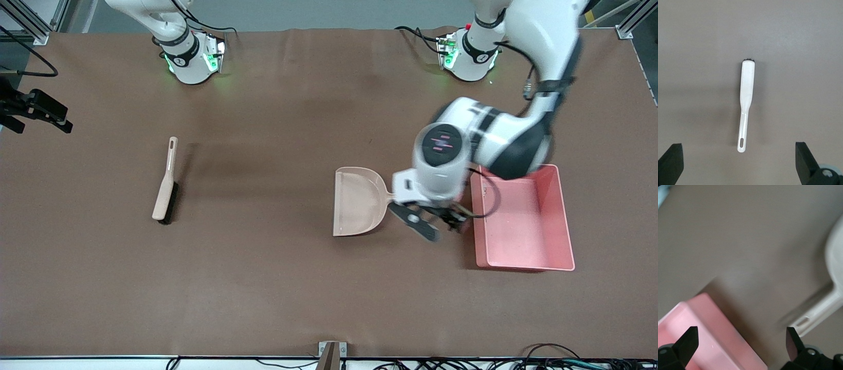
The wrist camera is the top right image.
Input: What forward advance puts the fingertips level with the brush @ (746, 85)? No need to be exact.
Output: 17 in
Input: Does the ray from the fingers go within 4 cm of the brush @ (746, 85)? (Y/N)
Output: Y
